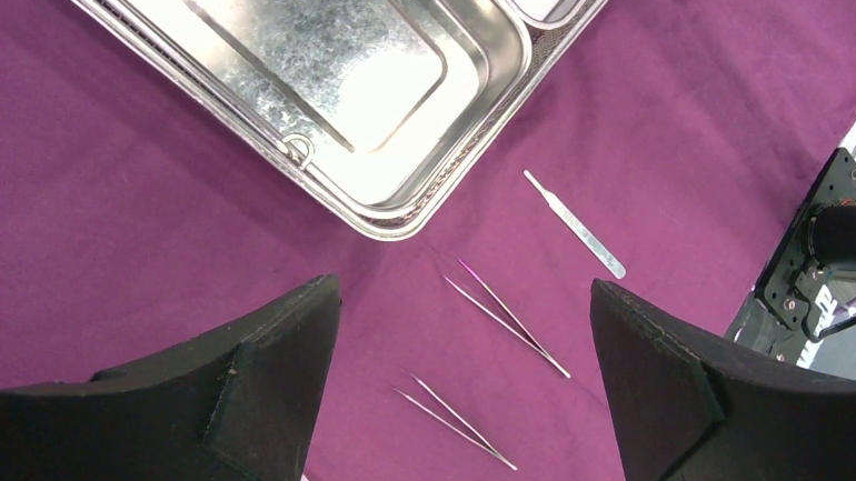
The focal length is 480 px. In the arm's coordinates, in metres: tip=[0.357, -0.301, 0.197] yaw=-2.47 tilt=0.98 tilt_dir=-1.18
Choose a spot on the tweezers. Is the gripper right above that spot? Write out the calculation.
Tweezers: at (521, 336)
Where the gripper would land: (361, 268)
Error right in the image: about 0.120 m
Error up in the image: about -0.051 m
Image right, in the arm's axes = (cos(yaw), sin(yaw)) = (cos(-2.47), sin(-2.47)) = (-0.783, -0.622)
Image up, in the arm's axes = (-sin(yaw), cos(yaw)) = (0.622, -0.783)
Move = error right * image right + error up * image up = 0.120 * (-0.783, -0.622) + (-0.051) * (0.622, -0.783) = (-0.126, -0.035) m
Target = tip + move = (0.357, -0.301) + (-0.126, -0.035) = (0.231, -0.336) m
Length of the move = sqrt((-0.126)^2 + (-0.035)^2) = 0.131 m
Lined up (within 0.02 m)? 0.131 >= 0.02, so no
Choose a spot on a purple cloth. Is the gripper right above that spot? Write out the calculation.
Purple cloth: at (682, 122)
Where the gripper would land: (361, 268)
Error right in the image: about 0.278 m
Error up in the image: about 0.126 m
Image right, in the arm's axes = (cos(yaw), sin(yaw)) = (cos(-2.47), sin(-2.47)) = (-0.783, -0.622)
Image up, in the arm's axes = (-sin(yaw), cos(yaw)) = (0.622, -0.783)
Move = error right * image right + error up * image up = 0.278 * (-0.783, -0.622) + 0.126 * (0.622, -0.783) = (-0.139, -0.272) m
Target = tip + move = (0.357, -0.301) + (-0.139, -0.272) = (0.218, -0.573) m
Length of the move = sqrt((-0.139)^2 + (-0.272)^2) = 0.305 m
Lined up (within 0.02 m)? 0.305 >= 0.02, so no
